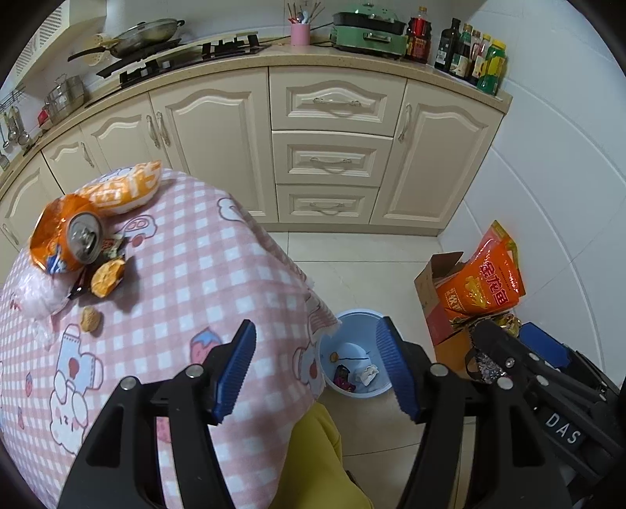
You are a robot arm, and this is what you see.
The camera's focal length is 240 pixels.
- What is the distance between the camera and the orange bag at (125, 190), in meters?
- ~0.196 m.
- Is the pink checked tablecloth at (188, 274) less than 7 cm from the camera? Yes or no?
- No.
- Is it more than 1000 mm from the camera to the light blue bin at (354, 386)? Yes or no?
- No.
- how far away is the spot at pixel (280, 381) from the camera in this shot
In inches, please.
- ~5.8 in.
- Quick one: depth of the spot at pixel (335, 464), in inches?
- ~10.6 in.
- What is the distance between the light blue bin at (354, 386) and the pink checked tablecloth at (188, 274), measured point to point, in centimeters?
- ~73.3 cm.
